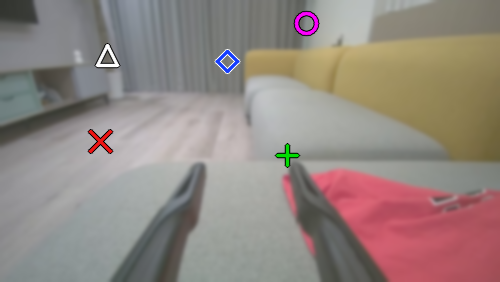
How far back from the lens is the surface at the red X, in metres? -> 1.50
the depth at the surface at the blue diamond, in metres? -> 3.53
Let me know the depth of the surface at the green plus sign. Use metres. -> 0.61
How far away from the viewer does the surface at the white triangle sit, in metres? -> 2.77
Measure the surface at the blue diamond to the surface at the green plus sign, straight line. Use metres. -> 3.25
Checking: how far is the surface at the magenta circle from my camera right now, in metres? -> 3.29
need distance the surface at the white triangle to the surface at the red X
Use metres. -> 1.88
